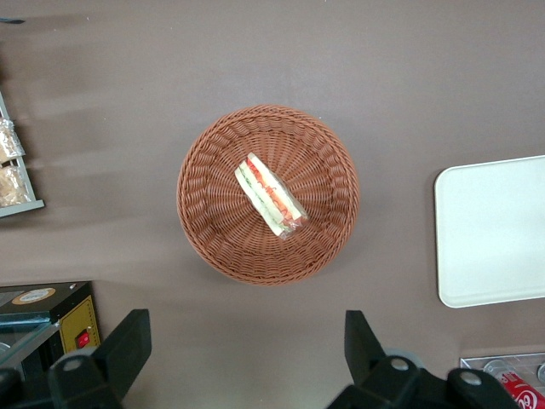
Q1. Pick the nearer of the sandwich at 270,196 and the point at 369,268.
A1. the sandwich at 270,196

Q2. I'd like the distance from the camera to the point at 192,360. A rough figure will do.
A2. about 644 millimetres

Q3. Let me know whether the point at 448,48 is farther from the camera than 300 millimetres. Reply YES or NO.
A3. YES

